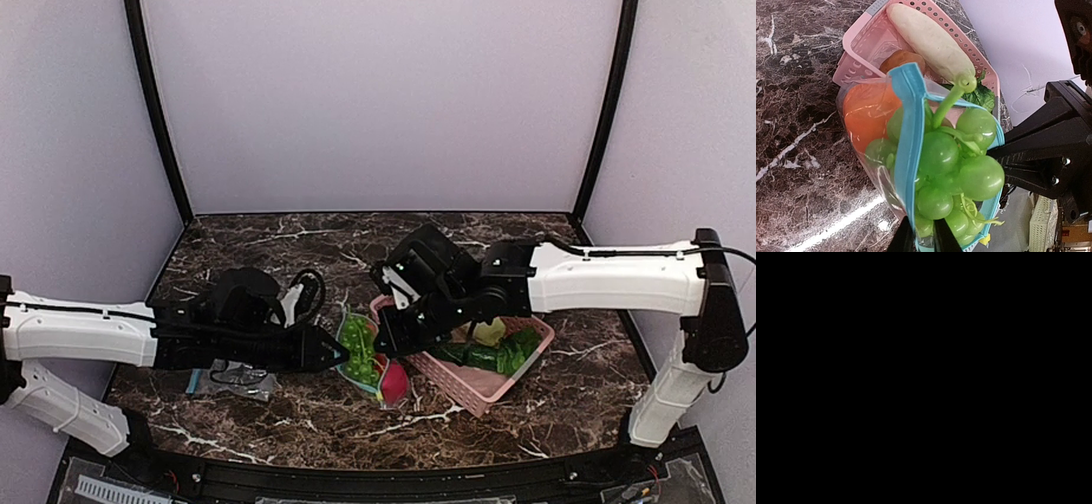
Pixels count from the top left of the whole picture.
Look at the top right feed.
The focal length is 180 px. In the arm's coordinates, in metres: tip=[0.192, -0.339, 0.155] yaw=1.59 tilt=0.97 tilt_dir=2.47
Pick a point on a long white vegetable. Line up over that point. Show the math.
Long white vegetable: pixel (929, 39)
Spot straight below the gripper: (843, 196)
Offset right in the picture ≈ 0.088 m
Offset up in the picture ≈ 0.231 m
Picture right, in the arm's axes = (cos(yaw), sin(yaw)) = (cos(1.59), sin(1.59)) = (-0.019, 1.000)
Picture up, in the arm's axes = (-sin(yaw), cos(yaw)) = (-1.000, -0.019)
Move = offset right × picture right + offset up × picture up = 0.088 × (-0.019, 1.000) + 0.231 × (-1.000, -0.019) = (-0.233, 0.084) m
New position = tip + move = (0.192, -0.339) + (-0.233, 0.084) = (-0.041, -0.255) m
Length of the move = √((-0.233)² + 0.084²) = 0.248 m
Lined up already (within 0.02 m)? 0.248 ≥ 0.02, so no
